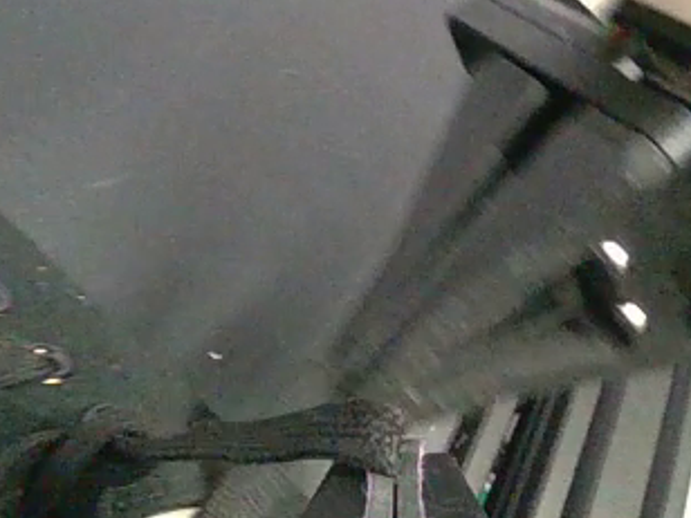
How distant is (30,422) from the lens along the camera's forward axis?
0.138m

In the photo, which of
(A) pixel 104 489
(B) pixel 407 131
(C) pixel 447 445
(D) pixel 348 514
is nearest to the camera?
(D) pixel 348 514

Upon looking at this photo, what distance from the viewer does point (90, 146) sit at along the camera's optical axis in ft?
0.777

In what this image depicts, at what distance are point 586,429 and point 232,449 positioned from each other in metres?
0.202

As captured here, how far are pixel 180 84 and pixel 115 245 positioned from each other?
0.060 meters

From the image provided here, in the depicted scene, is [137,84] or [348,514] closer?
[348,514]

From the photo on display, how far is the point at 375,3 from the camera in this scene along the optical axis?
0.333 metres

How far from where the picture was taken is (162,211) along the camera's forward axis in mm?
241

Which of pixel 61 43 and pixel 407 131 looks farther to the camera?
pixel 407 131

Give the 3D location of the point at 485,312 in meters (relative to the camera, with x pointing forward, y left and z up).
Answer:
(0.167, -0.027, -0.010)

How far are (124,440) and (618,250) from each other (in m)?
0.092

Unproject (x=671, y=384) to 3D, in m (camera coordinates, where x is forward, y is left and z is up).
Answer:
(0.333, -0.124, -0.048)

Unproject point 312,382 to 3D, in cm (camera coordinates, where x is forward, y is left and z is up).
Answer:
(24.7, 0.9, -3.4)

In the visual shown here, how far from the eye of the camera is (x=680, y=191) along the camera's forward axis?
6.10 inches

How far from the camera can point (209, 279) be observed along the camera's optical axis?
0.791ft

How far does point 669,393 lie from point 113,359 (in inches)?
9.42

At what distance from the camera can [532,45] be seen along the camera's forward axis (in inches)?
6.88

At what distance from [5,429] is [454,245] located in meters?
0.084

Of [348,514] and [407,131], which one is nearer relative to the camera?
[348,514]

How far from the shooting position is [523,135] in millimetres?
172

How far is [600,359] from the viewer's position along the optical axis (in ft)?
0.606

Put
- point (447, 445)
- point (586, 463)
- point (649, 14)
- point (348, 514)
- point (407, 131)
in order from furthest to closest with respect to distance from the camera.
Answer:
point (407, 131)
point (586, 463)
point (447, 445)
point (649, 14)
point (348, 514)

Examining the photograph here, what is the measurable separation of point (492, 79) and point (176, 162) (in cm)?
10.7
